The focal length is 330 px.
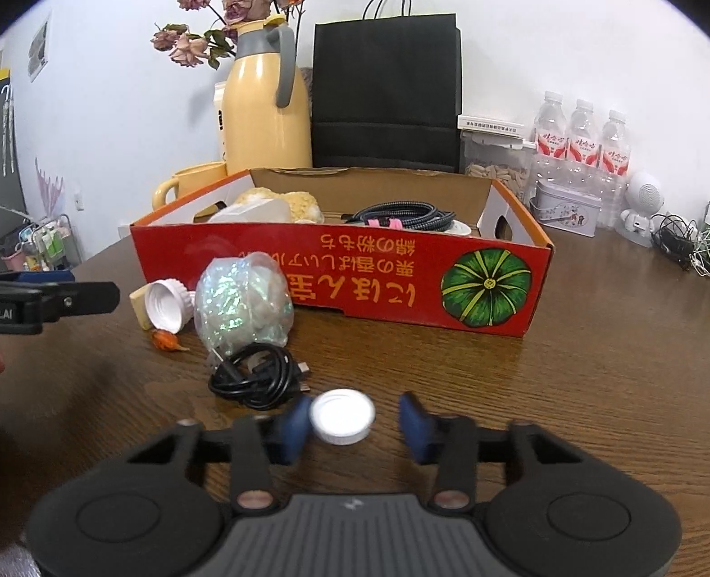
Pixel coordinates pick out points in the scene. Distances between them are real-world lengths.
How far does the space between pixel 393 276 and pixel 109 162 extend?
129.7 centimetres

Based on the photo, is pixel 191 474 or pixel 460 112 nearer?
pixel 191 474

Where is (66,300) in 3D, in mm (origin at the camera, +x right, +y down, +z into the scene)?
(-151, 1, 127)

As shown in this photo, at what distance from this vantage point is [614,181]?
17.01 inches

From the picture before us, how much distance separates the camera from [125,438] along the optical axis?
14.1cm

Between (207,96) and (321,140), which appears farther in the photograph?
(207,96)

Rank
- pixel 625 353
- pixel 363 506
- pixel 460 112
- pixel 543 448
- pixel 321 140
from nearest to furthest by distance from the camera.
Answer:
pixel 363 506 → pixel 543 448 → pixel 625 353 → pixel 460 112 → pixel 321 140

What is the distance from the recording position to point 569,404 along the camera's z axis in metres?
0.160

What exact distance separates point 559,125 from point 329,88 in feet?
1.326

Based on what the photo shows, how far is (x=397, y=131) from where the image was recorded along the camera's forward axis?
0.502 metres

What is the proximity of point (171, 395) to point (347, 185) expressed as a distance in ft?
1.069

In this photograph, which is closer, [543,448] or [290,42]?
[543,448]

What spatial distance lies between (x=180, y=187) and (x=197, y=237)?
31.3 cm

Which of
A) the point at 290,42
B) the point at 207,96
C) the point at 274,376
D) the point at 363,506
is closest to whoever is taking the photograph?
the point at 363,506

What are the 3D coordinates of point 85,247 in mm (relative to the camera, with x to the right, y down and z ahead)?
(-1365, -249, 1294)

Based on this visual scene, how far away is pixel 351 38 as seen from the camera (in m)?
0.454

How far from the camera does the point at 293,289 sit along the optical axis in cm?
23.6

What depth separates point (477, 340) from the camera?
215 millimetres

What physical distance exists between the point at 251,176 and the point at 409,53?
0.314 metres

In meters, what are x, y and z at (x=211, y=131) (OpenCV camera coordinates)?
(-0.372, -0.420, 0.755)

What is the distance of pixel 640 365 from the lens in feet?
0.598

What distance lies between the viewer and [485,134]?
0.421m

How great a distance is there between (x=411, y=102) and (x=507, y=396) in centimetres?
46.8
